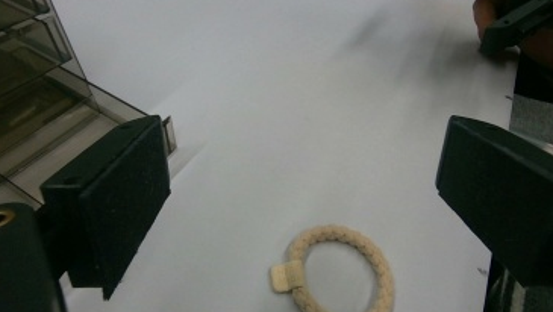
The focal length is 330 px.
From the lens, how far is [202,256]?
18.0 centimetres

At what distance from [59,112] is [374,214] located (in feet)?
0.76

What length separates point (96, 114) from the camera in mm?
238

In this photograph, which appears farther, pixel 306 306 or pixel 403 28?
pixel 403 28

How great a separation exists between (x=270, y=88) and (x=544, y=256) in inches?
9.09

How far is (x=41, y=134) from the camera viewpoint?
0.23m

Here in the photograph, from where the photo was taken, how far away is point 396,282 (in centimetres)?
17.8

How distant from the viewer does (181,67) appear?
0.29 metres

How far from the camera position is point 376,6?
387mm

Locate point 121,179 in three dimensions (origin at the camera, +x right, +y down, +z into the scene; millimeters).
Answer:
(-36, 5, 77)

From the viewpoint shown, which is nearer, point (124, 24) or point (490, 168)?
point (490, 168)

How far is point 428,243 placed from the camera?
19.4 centimetres

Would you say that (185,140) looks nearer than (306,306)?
No

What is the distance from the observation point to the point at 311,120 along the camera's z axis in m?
0.26

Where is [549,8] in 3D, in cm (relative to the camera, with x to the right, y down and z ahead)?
(17.7, -9.6, 20.7)

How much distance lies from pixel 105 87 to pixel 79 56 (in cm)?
5.3

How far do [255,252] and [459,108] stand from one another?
0.21m

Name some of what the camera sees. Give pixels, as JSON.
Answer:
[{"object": "ring", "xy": [338, 279]}]
